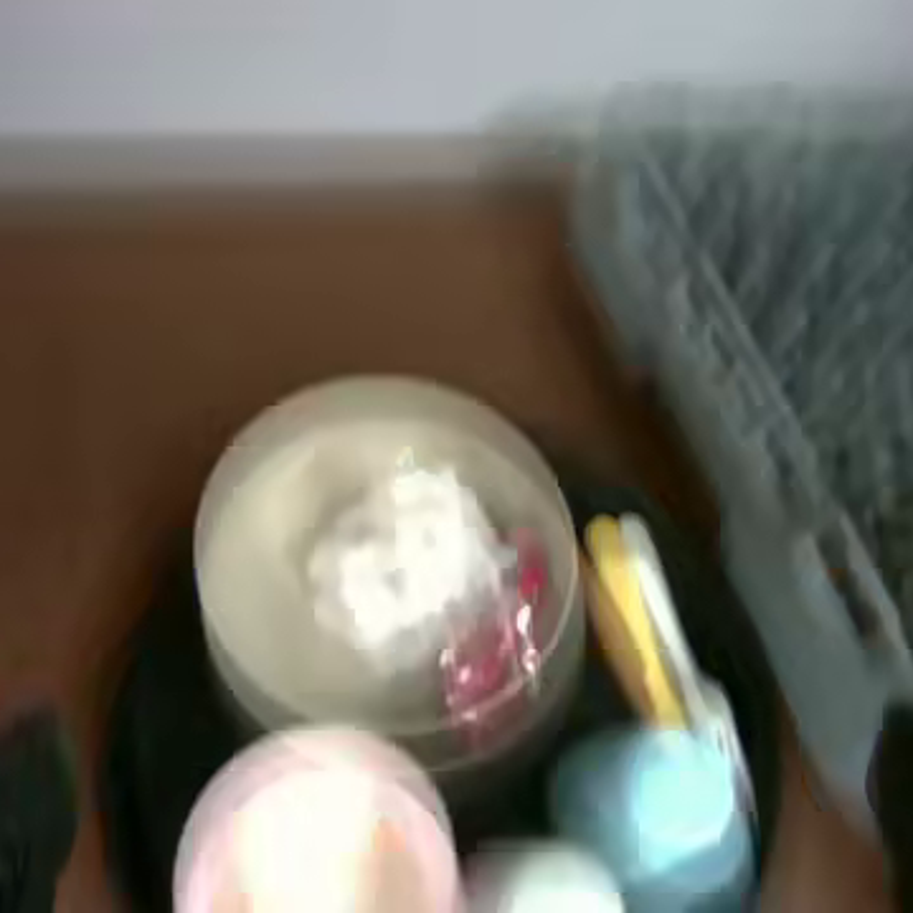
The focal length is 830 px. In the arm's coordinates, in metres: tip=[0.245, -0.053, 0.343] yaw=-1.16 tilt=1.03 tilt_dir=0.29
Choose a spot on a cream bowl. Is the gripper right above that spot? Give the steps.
Cream bowl: pixel (384, 483)
Going straight down, the gripper lands: below the image
Error right in the image ≈ 0.009 m
Error up in the image ≈ 0.229 m
Image right, in the arm's axes = (cos(yaw), sin(yaw)) = (cos(-1.16), sin(-1.16)) = (0.399, -0.917)
Image up, in the arm's axes = (-sin(yaw), cos(yaw)) = (0.917, 0.399)
Move = error right × image right + error up × image up = 0.009 × (0.399, -0.917) + 0.229 × (0.917, 0.399) = (0.214, 0.083) m
Goal = tip + move = (0.245, -0.053) + (0.214, 0.083) = (0.459, 0.030) m
Distance to move = √(0.214² + 0.083²) = 0.230 m
Lined up (within 0.02 m)? 0.230 ≥ 0.02, so no
